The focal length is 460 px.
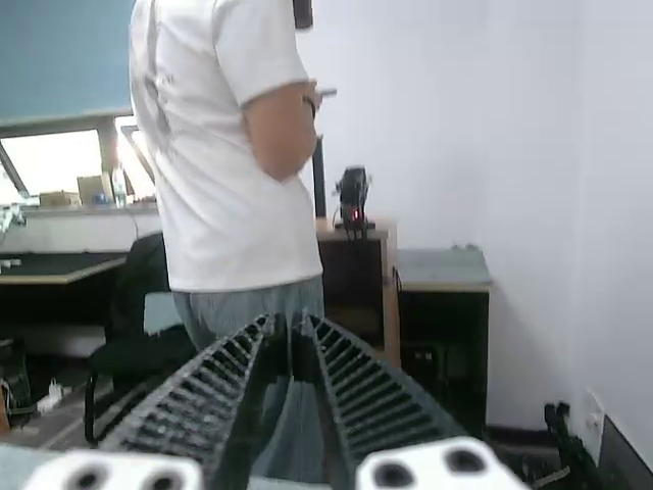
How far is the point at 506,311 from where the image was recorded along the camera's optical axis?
5.493ft

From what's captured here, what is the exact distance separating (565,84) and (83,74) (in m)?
1.944

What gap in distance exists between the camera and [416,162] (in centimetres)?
171.5

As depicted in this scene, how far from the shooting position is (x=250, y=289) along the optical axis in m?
0.706

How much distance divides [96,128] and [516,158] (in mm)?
1775

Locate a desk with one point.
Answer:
(51, 268)

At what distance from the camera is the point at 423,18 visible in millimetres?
1625

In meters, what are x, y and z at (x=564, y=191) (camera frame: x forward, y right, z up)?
(1.547, 0.811, 0.162)

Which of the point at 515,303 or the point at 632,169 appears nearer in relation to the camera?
the point at 632,169

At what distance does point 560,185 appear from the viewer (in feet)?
5.084

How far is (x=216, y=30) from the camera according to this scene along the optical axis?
0.607 metres

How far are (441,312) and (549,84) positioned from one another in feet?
2.712

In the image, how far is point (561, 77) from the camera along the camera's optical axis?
1.504 meters

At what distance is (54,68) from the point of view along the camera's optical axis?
6.916ft

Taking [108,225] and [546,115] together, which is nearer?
[546,115]

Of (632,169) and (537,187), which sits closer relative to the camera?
(632,169)

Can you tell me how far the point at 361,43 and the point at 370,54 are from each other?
0.178 feet

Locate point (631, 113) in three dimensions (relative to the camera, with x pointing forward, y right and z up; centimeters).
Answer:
(118.9, 79.6, 32.4)
